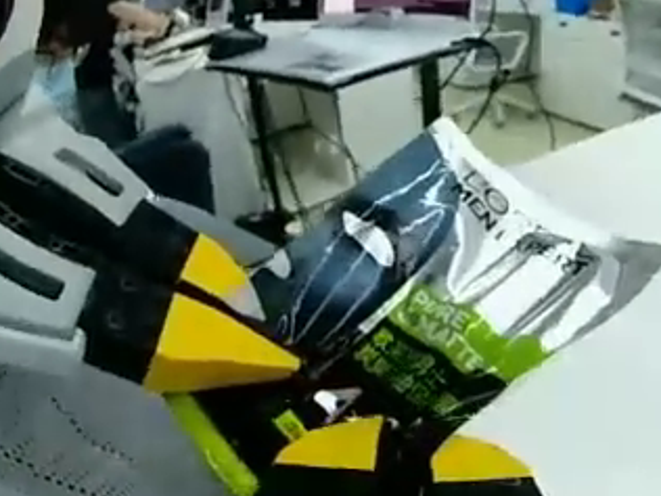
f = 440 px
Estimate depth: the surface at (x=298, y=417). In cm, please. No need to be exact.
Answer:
14 centimeters.
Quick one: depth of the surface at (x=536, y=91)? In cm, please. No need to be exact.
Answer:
277 centimeters.
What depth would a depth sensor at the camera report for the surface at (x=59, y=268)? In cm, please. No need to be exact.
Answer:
10 centimeters.
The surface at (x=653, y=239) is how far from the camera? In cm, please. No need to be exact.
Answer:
31 centimeters.
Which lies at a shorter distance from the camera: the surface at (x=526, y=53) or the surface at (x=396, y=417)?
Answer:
The surface at (x=396, y=417).
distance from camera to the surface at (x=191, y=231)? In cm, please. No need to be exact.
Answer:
14 centimeters.
